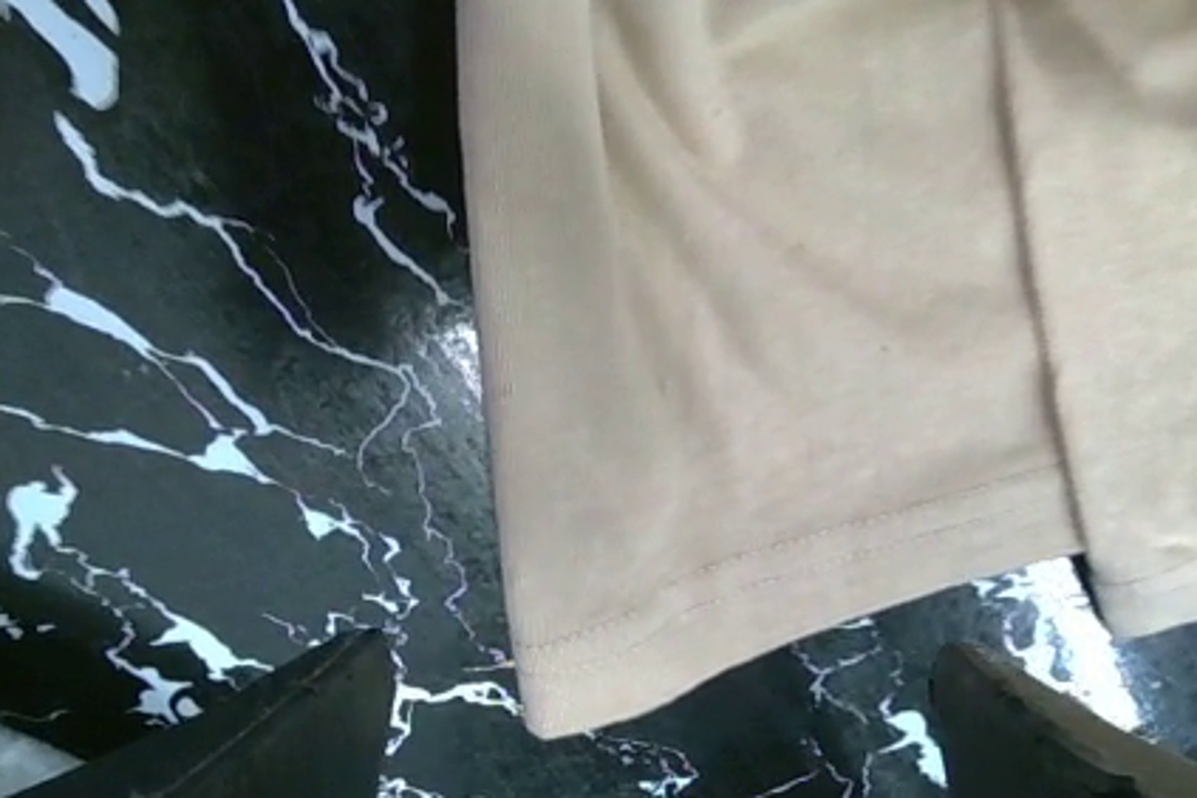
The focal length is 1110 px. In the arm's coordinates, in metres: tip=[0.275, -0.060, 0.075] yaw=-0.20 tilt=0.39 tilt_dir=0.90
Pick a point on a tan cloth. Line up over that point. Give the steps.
Tan cloth: pixel (972, 202)
Going straight down, the gripper lands at: (612, 481)
Gap right in the image ≈ 0.066 m
Gap up in the image ≈ 0.044 m
Image right, in the arm's axes = (cos(yaw), sin(yaw)) = (cos(-0.20), sin(-0.20)) = (0.980, -0.199)
Image up, in the arm's axes = (-sin(yaw), cos(yaw)) = (0.199, 0.980)
Move = gap right · image right + gap up · image up = 0.066 · (0.980, -0.199) + 0.044 · (0.199, 0.980) = (0.073, 0.030) m
New position = tip + move = (0.275, -0.060) + (0.073, 0.030) = (0.348, -0.030) m
Distance to move = √(0.073² + 0.030²) = 0.079 m
Lined up before moving (within 0.02 m)? 0.079 ≥ 0.02, so no
